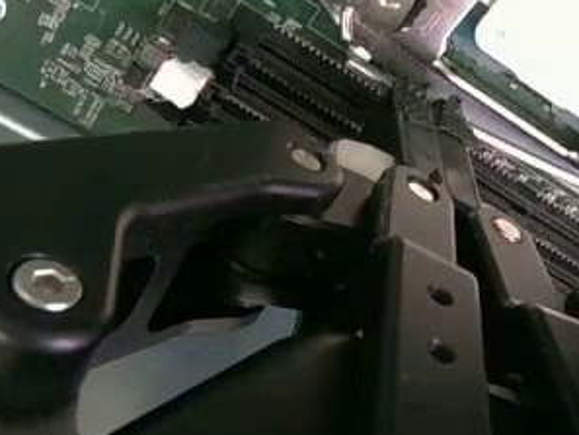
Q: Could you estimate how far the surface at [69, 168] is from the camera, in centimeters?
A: 8.8 centimeters
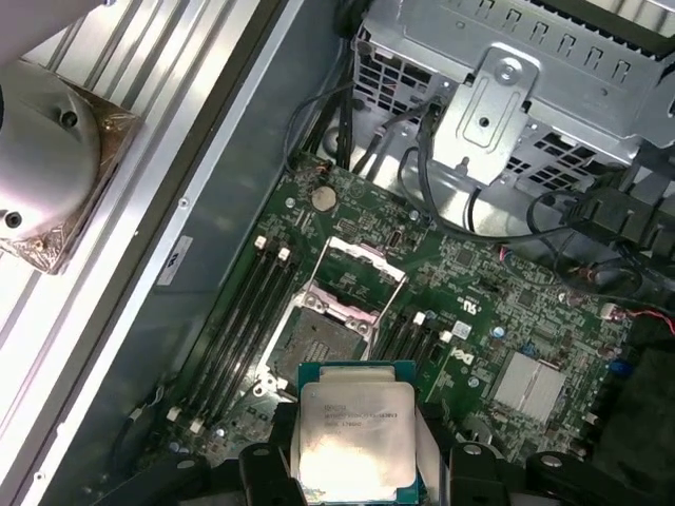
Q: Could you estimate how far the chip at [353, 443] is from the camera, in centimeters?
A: 15.3 centimeters
